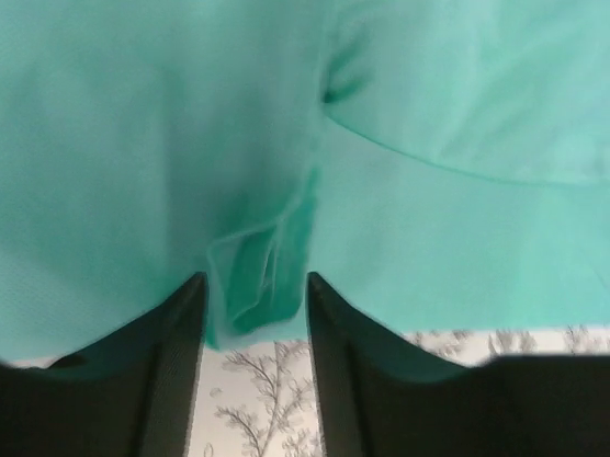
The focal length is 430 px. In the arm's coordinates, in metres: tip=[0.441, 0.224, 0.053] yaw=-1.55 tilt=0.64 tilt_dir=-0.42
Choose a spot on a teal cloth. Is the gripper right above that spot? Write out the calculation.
Teal cloth: pixel (386, 125)
Where the gripper would land: (234, 252)
Gap right in the picture ≈ 0.069 m
Gap up in the picture ≈ 0.049 m
Picture right, in the arm's axes = (cos(yaw), sin(yaw)) = (cos(-1.55), sin(-1.55)) = (0.021, -1.000)
Picture up, in the arm's axes = (-sin(yaw), cos(yaw)) = (1.000, 0.021)
Move = gap right × picture right + gap up × picture up = 0.069 × (0.021, -1.000) + 0.049 × (1.000, 0.021) = (0.050, -0.068) m
Goal = tip + move = (0.441, 0.224) + (0.050, -0.068) = (0.491, 0.156) m
Length of the move = √(0.050² + (-0.068)²) = 0.084 m
Lined up (within 0.02 m)? 0.084 ≥ 0.02, so no
